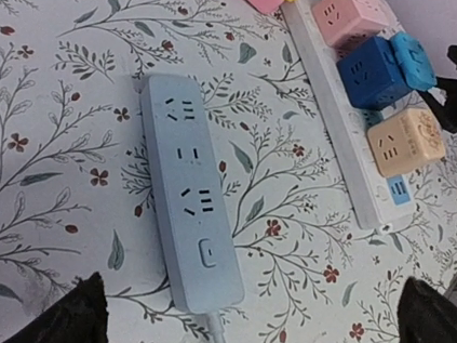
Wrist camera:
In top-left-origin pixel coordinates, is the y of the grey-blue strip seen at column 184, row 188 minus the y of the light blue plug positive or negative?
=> positive
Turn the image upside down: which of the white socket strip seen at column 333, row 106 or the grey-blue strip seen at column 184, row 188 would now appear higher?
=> the grey-blue strip
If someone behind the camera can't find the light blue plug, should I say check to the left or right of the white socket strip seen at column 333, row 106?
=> right
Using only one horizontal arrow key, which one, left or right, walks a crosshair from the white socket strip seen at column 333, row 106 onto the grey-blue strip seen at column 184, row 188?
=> left
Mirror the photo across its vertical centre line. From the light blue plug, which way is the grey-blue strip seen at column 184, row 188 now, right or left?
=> right
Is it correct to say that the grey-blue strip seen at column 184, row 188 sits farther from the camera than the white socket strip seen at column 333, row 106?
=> no
